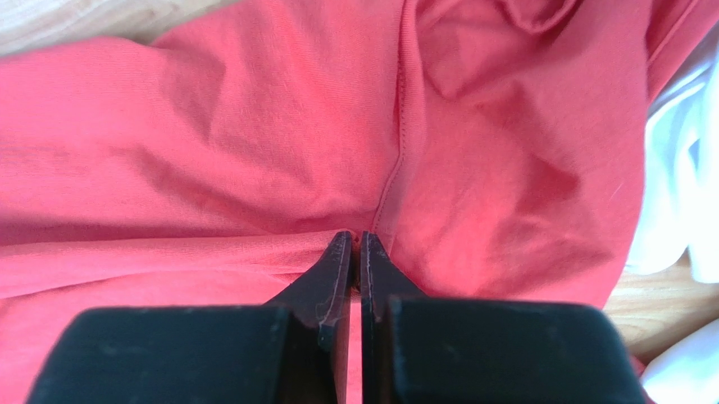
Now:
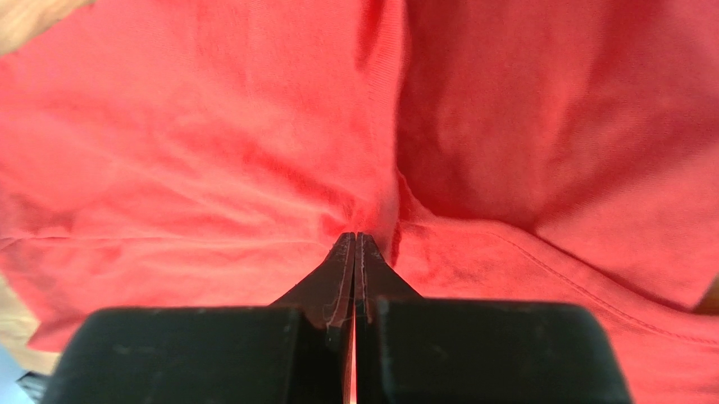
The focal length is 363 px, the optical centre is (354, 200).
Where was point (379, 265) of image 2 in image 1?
on the gripper
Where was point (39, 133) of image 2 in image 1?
out of view
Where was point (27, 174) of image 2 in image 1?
out of view
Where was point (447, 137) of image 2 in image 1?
[415, 250]
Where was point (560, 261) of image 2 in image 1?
hidden
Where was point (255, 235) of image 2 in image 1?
hidden
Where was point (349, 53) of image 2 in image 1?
[339, 183]
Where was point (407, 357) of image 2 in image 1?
on the gripper
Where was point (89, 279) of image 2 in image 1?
out of view
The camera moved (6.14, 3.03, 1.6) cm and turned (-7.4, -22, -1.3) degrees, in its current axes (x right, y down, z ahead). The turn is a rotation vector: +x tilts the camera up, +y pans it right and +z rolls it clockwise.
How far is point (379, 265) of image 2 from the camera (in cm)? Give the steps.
In image 1: it moves with the camera, so can't triangulate
Estimated depth ≈ 10.5 cm
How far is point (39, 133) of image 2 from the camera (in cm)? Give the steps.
In image 1: out of view, so can't triangulate
Estimated depth ≈ 25.7 cm
